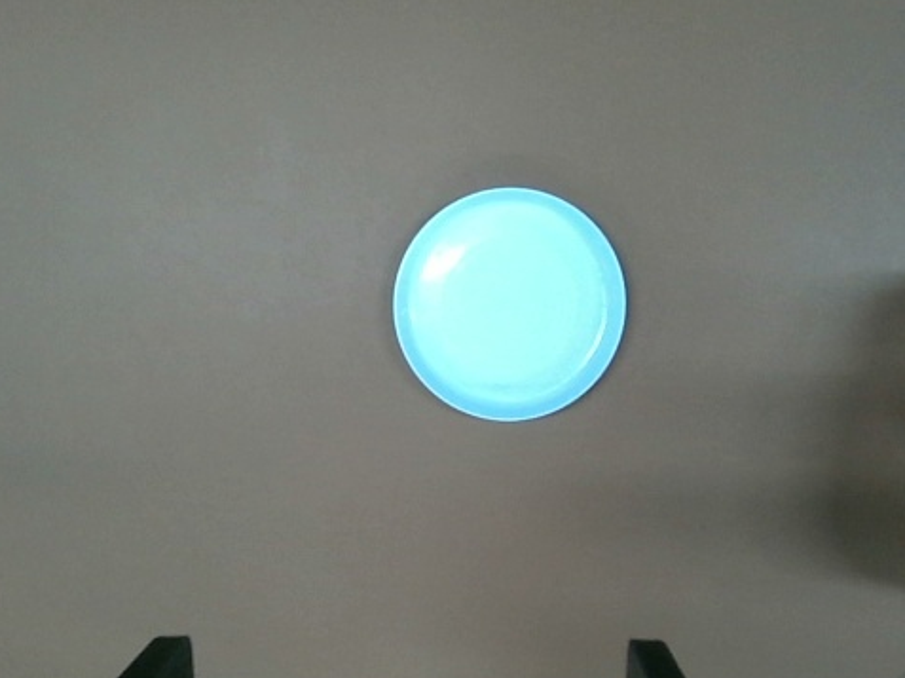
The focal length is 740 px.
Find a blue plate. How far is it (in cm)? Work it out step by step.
Location: (507, 306)
Edges: (393, 304), (627, 304)
Size in the image = 627 - 393 = 234 px
Physical size ~ 18.7 cm
Depth = focal length * physical size / size in the image = 740 * 18.7 / 234 = 59.1 cm
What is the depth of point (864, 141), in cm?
56.4
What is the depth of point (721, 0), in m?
0.560
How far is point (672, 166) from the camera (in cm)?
58.0
